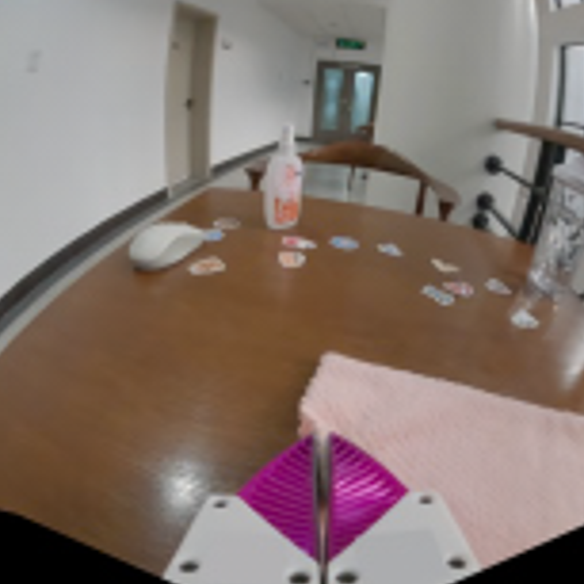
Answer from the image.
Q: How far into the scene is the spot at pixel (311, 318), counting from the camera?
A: 31.0 cm, roughly.
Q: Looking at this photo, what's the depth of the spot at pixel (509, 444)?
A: Looks like 17.6 cm.
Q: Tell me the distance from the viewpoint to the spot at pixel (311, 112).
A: 645.0 cm, roughly.
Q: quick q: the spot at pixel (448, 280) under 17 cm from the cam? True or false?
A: False.
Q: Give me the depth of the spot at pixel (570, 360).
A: I'd say 26.2 cm.
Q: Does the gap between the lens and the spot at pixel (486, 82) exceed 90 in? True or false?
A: False.
